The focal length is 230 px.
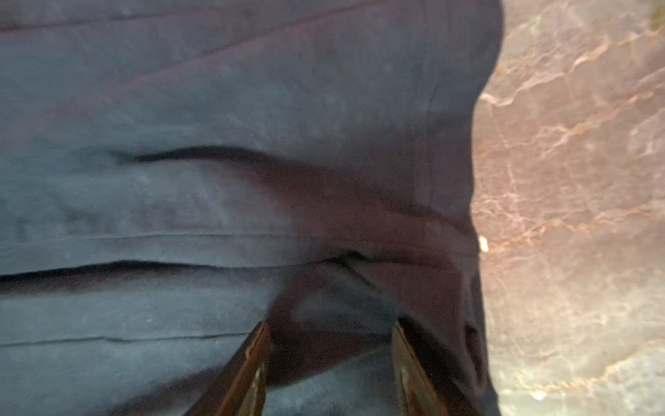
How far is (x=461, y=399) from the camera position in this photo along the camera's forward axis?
0.058 meters

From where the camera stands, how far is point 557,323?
0.096 meters

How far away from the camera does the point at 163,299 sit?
9.9 cm

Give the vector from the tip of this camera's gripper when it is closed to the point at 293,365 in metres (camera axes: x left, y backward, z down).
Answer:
(0.014, -0.007, 0.016)

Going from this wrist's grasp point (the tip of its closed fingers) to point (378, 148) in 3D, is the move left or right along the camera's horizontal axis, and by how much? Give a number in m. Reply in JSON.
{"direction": "right", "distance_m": 0.021}

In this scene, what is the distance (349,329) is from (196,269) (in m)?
0.070

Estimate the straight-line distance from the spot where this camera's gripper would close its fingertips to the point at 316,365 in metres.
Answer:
0.017

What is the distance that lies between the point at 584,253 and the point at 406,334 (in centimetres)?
7.9

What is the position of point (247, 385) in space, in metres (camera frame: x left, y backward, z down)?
(0.024, -0.069, 0.051)

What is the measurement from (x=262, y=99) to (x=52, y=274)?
11.6cm

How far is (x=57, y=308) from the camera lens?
3.88 inches

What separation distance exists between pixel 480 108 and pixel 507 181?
0.029 metres

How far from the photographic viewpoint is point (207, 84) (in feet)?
0.288

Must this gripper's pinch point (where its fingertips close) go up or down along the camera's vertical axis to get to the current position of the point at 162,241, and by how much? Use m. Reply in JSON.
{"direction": "up", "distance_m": 0.036}

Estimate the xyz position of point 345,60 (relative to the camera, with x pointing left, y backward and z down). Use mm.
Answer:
(-6, -88, -50)

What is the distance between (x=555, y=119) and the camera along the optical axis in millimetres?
91

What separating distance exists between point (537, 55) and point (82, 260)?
20.0cm

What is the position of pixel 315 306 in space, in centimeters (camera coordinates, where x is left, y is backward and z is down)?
(0.5, -9.9, 4.1)

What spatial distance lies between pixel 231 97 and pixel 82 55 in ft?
0.208

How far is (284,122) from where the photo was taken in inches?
3.62

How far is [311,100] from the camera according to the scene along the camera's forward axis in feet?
0.296

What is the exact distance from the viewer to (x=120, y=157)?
0.094m
